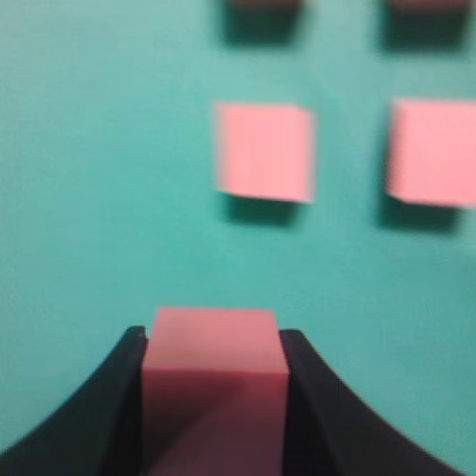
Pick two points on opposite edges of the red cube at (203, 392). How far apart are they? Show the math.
Actual span ≈ 2.9 cm
Endpoints: (142, 392), (287, 392)
Span in pixels = 287 - 142 = 145 px
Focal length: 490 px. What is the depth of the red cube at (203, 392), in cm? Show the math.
Distance = focal length · actual span / span in pixels = 490 · 2.9 / 145 = 9.8 cm
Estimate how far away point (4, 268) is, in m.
0.234
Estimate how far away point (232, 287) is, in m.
0.212
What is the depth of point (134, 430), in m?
0.100
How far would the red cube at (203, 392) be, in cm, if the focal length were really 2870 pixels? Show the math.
Distance = focal length · actual span / span in pixels = 2870 · 2.9 / 145 = 57.4 cm
